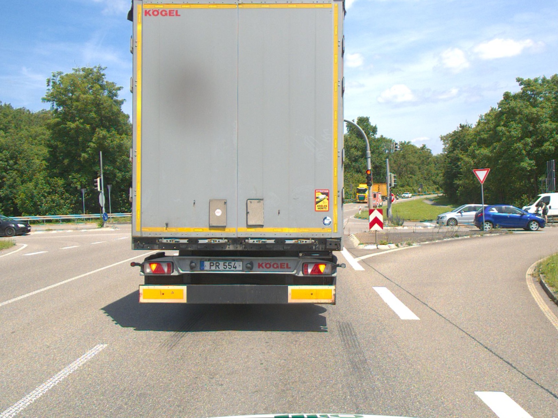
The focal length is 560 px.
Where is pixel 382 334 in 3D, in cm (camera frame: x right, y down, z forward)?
(124, 143, 674)

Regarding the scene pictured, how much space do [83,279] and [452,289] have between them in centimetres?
758

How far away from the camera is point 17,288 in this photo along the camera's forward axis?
10.9 meters

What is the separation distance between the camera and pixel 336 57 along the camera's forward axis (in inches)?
262

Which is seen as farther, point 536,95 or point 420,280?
point 536,95

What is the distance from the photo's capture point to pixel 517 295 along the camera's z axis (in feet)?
31.5

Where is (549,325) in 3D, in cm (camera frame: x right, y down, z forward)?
(347, 142, 717)

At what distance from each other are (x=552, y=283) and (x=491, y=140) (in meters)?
46.8

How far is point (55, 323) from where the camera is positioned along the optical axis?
7532 mm

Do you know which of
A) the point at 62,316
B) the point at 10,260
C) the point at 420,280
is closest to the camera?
the point at 62,316

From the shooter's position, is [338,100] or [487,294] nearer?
[338,100]

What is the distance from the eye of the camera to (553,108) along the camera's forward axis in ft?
168

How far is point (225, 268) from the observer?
271 inches

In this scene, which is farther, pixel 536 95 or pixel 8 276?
pixel 536 95

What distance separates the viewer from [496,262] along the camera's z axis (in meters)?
15.3

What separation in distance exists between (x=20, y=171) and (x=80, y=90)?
536 inches

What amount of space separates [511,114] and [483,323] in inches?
2004

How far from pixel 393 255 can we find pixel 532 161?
3802 cm

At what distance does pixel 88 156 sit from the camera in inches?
2134

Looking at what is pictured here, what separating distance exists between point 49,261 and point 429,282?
35.5ft

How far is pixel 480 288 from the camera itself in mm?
10490

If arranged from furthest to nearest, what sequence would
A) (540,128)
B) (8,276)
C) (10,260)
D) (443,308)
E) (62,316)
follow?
(540,128)
(10,260)
(8,276)
(443,308)
(62,316)

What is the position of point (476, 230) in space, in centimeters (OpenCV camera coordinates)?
(1013, 103, 2869)
